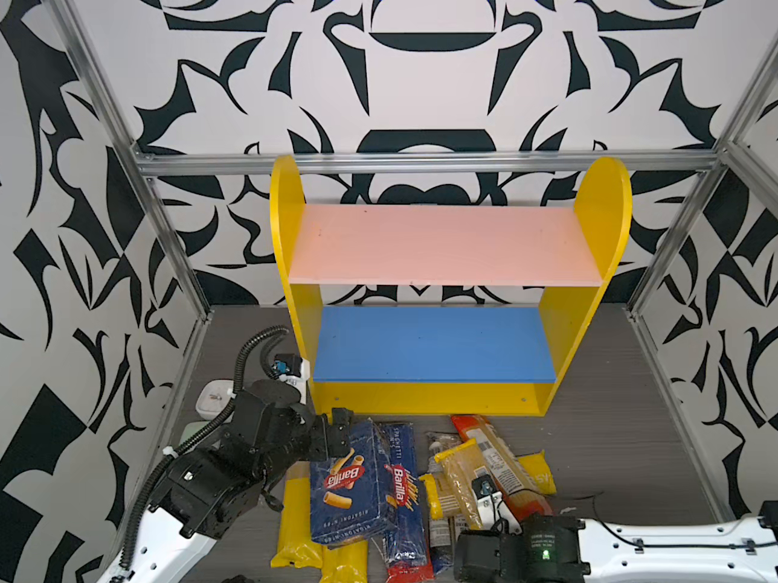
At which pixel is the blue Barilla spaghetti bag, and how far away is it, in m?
(403, 545), 0.782 m
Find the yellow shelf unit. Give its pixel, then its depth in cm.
(444, 310), 126.7 cm
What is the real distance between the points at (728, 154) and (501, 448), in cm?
73.8
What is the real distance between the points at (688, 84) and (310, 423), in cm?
91.6
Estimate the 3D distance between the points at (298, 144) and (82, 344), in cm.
55.9
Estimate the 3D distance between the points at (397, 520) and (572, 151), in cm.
81.4
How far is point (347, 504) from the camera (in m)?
0.79
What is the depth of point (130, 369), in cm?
96.0
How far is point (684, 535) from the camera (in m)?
0.47
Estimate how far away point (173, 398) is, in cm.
111.2
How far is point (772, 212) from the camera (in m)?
0.80
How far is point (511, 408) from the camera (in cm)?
102.1
